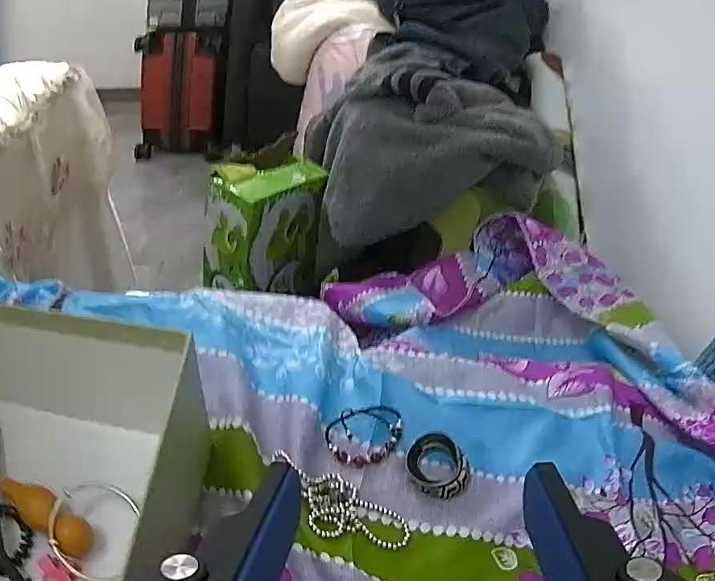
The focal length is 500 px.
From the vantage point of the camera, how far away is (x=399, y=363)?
0.406 m

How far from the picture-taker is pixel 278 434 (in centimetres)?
32.6

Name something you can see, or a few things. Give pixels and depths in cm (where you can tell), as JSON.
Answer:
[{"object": "open box", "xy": [183, 395], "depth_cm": 23.2}, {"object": "black ring", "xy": [437, 459]}, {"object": "bead bracelet", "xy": [365, 435]}, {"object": "bead chain", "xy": [349, 512]}]

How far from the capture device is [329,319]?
0.425m

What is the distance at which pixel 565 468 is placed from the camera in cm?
34.6

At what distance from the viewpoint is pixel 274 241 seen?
805mm

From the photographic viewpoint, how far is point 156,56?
1.307 meters

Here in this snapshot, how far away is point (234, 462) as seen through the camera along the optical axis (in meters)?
0.291

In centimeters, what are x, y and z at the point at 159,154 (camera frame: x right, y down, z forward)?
(-67.3, -46.7, 154.0)

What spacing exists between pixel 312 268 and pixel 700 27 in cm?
79.2

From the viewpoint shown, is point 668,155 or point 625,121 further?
point 625,121

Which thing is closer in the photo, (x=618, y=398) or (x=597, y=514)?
(x=597, y=514)

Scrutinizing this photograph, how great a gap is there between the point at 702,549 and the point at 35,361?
530 mm

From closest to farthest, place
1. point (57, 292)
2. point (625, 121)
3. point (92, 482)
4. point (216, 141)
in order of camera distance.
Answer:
point (92, 482) → point (57, 292) → point (625, 121) → point (216, 141)

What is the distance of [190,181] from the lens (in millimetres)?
1439

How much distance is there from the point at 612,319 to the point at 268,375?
0.393 m

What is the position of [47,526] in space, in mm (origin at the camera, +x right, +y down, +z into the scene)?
(-193, 134, 232)

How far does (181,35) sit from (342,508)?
56.53 inches
